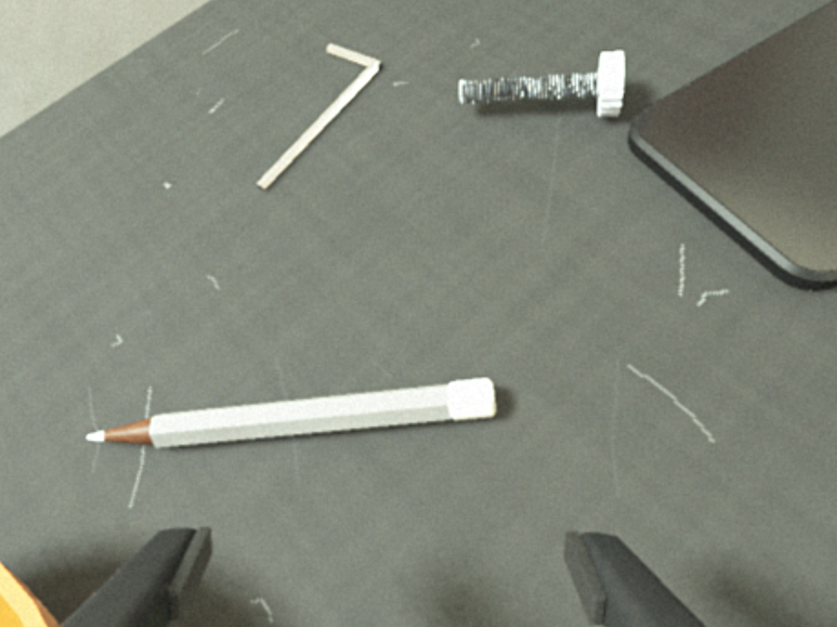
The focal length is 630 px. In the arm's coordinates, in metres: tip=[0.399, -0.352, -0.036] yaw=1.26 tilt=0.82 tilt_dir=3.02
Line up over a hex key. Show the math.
Hex key: pixel (327, 113)
Spot straight below the gripper: (429, 579)
Offset right in the image ≈ -0.035 m
Offset up in the image ≈ 0.155 m
Image right, in the arm's axes = (cos(yaw), sin(yaw)) = (cos(1.26), sin(1.26)) = (0.306, 0.952)
Image up, in the arm's axes = (-sin(yaw), cos(yaw)) = (-0.952, 0.306)
Move = offset right * image right + offset up * image up = -0.035 * (0.306, 0.952) + 0.155 * (-0.952, 0.306) = (-0.158, 0.014) m
New position = tip + move = (0.399, -0.352) + (-0.158, 0.014) = (0.241, -0.338) m
Distance to move = sqrt((-0.158)^2 + 0.014^2) = 0.159 m
Lined up before the move (within 0.02 m)? 0.159 >= 0.02, so no
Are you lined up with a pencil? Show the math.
Pencil: pixel (310, 416)
Spot straight below the gripper: (429, 579)
Offset right in the image ≈ -0.029 m
Offset up in the image ≈ 0.038 m
Image right, in the arm's axes = (cos(yaw), sin(yaw)) = (cos(1.26), sin(1.26)) = (0.306, 0.952)
Image up, in the arm's axes = (-sin(yaw), cos(yaw)) = (-0.952, 0.306)
Move = offset right * image right + offset up * image up = -0.029 * (0.306, 0.952) + 0.038 * (-0.952, 0.306) = (-0.045, -0.016) m
New position = tip + move = (0.399, -0.352) + (-0.045, -0.016) = (0.354, -0.368) m
Distance to move = sqrt((-0.045)^2 + (-0.016)^2) = 0.048 m
Lined up (within 0.02 m)? 0.048 >= 0.02, so no
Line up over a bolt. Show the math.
Bolt: pixel (586, 86)
Spot straight below the gripper: (429, 579)
Offset right in the image ≈ 0.054 m
Offset up in the image ≈ 0.142 m
Image right, in the arm's axes = (cos(yaw), sin(yaw)) = (cos(1.26), sin(1.26)) = (0.306, 0.952)
Image up, in the arm's axes = (-sin(yaw), cos(yaw)) = (-0.952, 0.306)
Move = offset right * image right + offset up * image up = 0.054 * (0.306, 0.952) + 0.142 * (-0.952, 0.306) = (-0.119, 0.095) m
New position = tip + move = (0.399, -0.352) + (-0.119, 0.095) = (0.280, -0.257) m
Distance to move = sqrt((-0.119)^2 + 0.095^2) = 0.152 m
Lined up before the move (within 0.02 m)? 0.152 >= 0.02, so no
